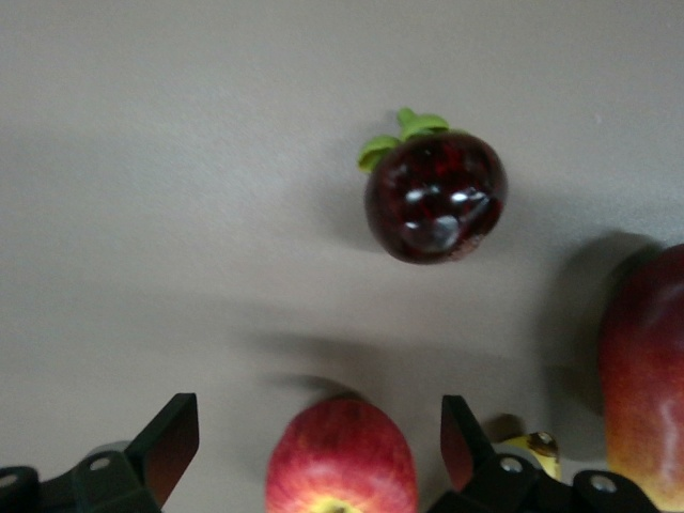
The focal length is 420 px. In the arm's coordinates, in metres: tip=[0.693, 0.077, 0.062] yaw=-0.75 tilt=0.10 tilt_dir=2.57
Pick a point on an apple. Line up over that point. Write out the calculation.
Apple: at (339, 464)
Going straight down, the gripper lands at: (338, 360)
Error right in the image: about 0.007 m
Error up in the image: about -0.025 m
Image right, in the arm's axes = (cos(yaw), sin(yaw)) = (cos(-0.75), sin(-0.75)) = (0.732, -0.682)
Image up, in the arm's axes = (-sin(yaw), cos(yaw)) = (0.682, 0.732)
Move = error right * image right + error up * image up = 0.007 * (0.732, -0.682) + (-0.025) * (0.682, 0.732) = (-0.012, -0.023) m
Goal = tip + move = (0.693, 0.077) + (-0.012, -0.023) = (0.681, 0.054) m
Distance to move = sqrt((-0.012)^2 + (-0.023)^2) = 0.026 m
Lined up to begin with (within 0.02 m)? 0.026 >= 0.02, so no
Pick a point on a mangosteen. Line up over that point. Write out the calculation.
Mangosteen: at (432, 197)
Going straight down, the gripper lands at: (338, 360)
Error right in the image: about 0.046 m
Error up in the image: about 0.086 m
Image right, in the arm's axes = (cos(yaw), sin(yaw)) = (cos(-0.75), sin(-0.75)) = (0.732, -0.682)
Image up, in the arm's axes = (-sin(yaw), cos(yaw)) = (0.682, 0.732)
Move = error right * image right + error up * image up = 0.046 * (0.732, -0.682) + 0.086 * (0.682, 0.732) = (0.092, 0.032) m
Goal = tip + move = (0.693, 0.077) + (0.092, 0.032) = (0.785, 0.109) m
Distance to move = sqrt(0.092^2 + 0.032^2) = 0.097 m
Lined up to begin with (within 0.02 m)? 0.097 >= 0.02, so no
